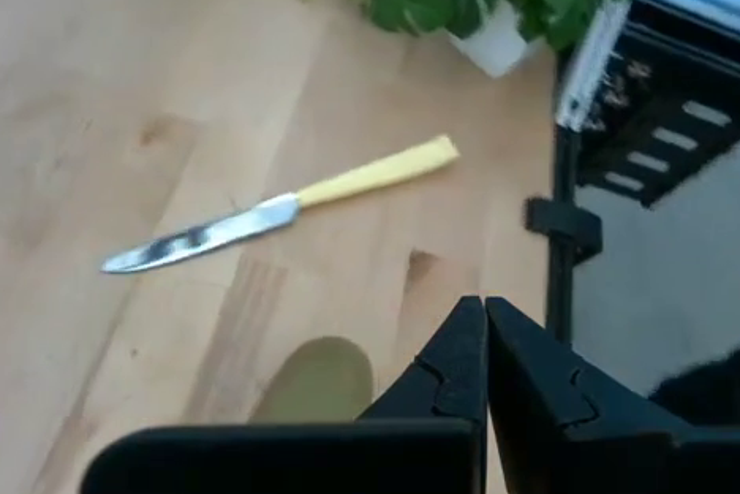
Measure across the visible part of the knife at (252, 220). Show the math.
Real size ≈ 21.3 cm
Edges: (109, 272), (456, 147)
Size in the image = √((456 − 109)² + (272 − 147)²) = 369 px
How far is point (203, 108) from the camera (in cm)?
31.9
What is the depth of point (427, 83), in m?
0.383
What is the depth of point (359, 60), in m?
0.373
